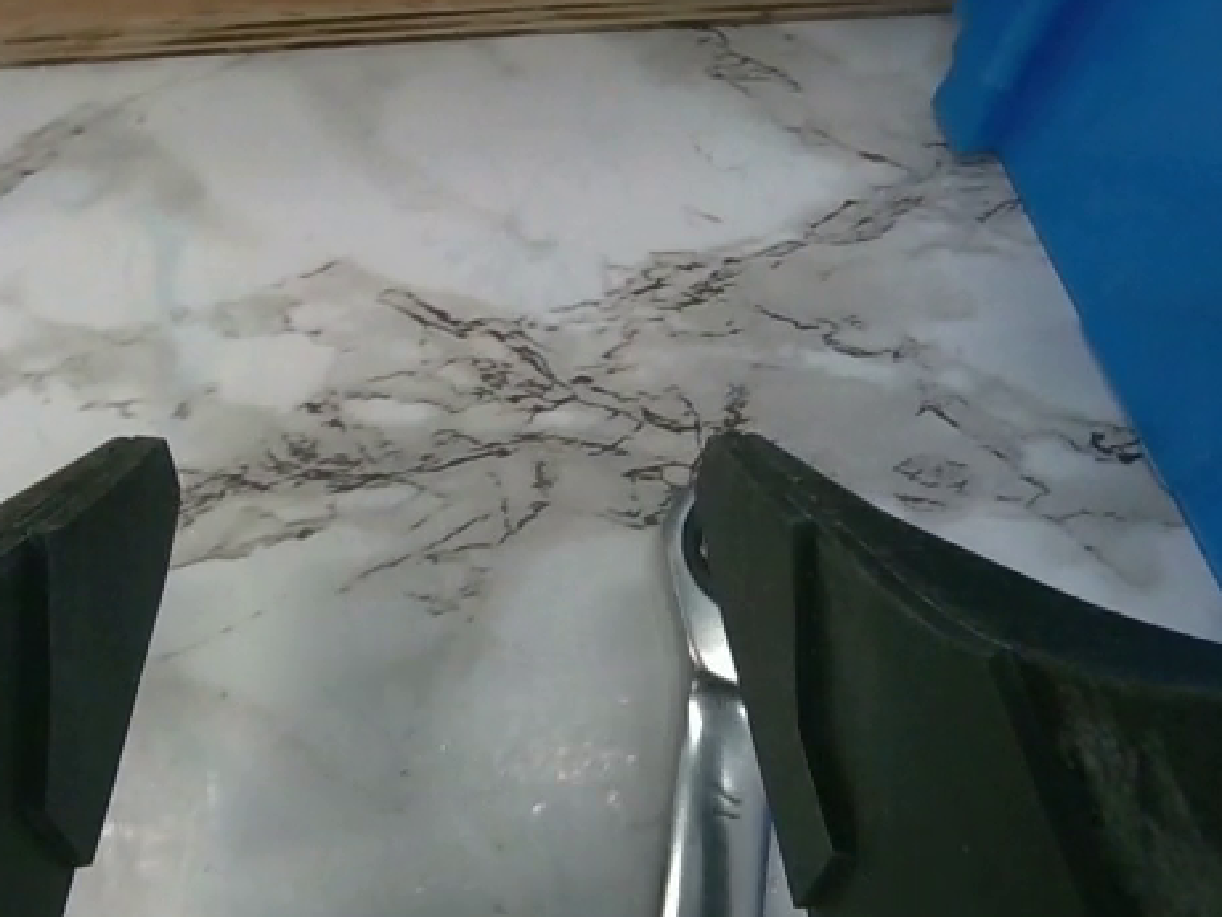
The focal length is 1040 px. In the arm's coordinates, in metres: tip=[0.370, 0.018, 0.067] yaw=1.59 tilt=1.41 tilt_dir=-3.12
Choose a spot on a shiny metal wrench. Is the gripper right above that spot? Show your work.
Shiny metal wrench: at (719, 825)
Spot straight below the gripper: (454, 577)
Error right in the picture ~ 0.044 m
Error up in the picture ~ -0.043 m
Picture right, in the arm's axes = (cos(yaw), sin(yaw)) = (cos(1.59), sin(1.59)) = (-0.019, 1.000)
Picture up, in the arm's axes = (-sin(yaw), cos(yaw)) = (-1.000, -0.019)
Move = error right * picture right + error up * picture up = 0.044 * (-0.019, 1.000) + (-0.043) * (-1.000, -0.019) = (0.042, 0.045) m
New position = tip + move = (0.370, 0.018) + (0.042, 0.045) = (0.412, 0.063) m
Distance to move = sqrt(0.042**2 + 0.045**2) = 0.062 m
Lined up (within 0.02 m)? 0.062 >= 0.02, so no
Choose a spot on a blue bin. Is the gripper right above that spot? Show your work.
Blue bin: at (1138, 9)
Spot straight below the gripper: (454, 577)
Error right in the picture ~ 0.123 m
Error up in the picture ~ 0.078 m
Picture right, in the arm's axes = (cos(yaw), sin(yaw)) = (cos(1.59), sin(1.59)) = (-0.019, 1.000)
Picture up, in the arm's axes = (-sin(yaw), cos(yaw)) = (-1.000, -0.019)
Move = error right * picture right + error up * picture up = 0.123 * (-0.019, 1.000) + 0.078 * (-1.000, -0.019) = (-0.080, 0.122) m
New position = tip + move = (0.370, 0.018) + (-0.080, 0.122) = (0.290, 0.140) m
Distance to move = sqrt((-0.080)**2 + 0.122**2) = 0.146 m
Lined up (within 0.02 m)? 0.146 >= 0.02, so no
